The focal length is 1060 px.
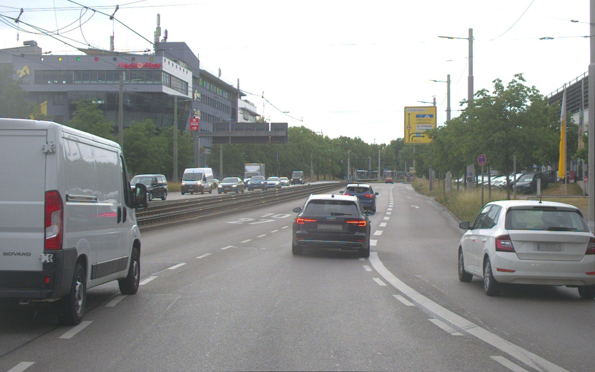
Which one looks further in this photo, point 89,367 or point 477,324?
point 477,324

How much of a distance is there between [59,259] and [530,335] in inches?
212

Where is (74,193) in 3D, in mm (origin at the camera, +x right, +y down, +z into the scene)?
(-2285, 120, 10970)

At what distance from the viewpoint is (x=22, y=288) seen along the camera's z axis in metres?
10.2

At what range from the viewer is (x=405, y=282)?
19.2 metres

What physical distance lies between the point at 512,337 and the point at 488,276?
4.87 m

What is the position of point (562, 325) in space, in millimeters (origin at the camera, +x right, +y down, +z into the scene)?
(3362, 1781, 13348)

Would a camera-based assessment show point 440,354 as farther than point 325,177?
No

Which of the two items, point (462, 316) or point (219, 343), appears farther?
point (462, 316)

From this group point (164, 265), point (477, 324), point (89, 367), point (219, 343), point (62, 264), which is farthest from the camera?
point (164, 265)

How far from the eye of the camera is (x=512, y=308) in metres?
15.1

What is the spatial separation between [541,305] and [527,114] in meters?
28.7

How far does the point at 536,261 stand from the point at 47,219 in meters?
7.43

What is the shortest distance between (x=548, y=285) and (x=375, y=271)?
713 cm

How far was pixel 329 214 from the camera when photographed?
76.2ft

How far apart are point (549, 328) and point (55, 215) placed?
617 cm

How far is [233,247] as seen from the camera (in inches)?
1108

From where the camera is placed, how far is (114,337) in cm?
1132

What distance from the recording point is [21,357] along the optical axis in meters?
10.0

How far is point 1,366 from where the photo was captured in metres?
9.32

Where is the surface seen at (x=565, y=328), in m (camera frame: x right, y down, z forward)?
(3.27, 1.77, 12.89)

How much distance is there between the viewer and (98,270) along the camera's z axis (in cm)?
1210

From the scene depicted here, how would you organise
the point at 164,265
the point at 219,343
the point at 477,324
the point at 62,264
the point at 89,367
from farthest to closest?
the point at 164,265 → the point at 477,324 → the point at 219,343 → the point at 62,264 → the point at 89,367
